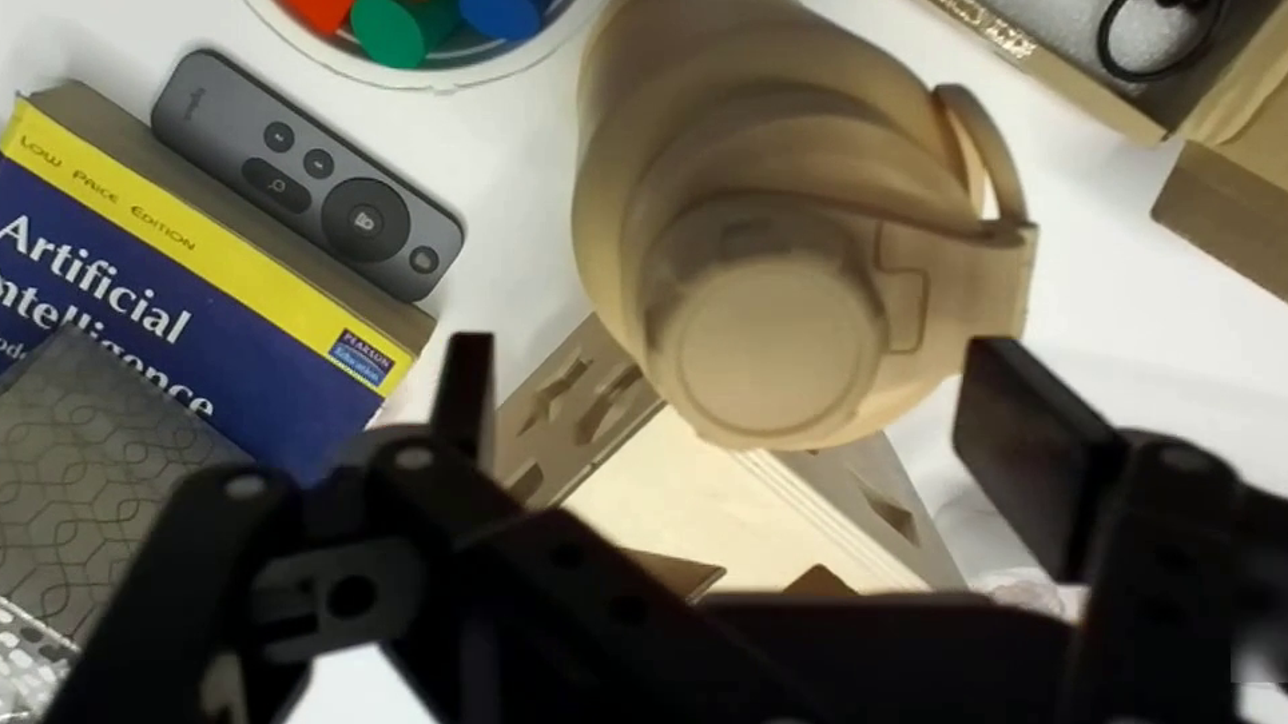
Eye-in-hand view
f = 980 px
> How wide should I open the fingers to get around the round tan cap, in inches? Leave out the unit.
1.6
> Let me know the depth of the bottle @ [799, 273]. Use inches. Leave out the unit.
6.3
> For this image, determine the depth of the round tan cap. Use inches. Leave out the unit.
6.4
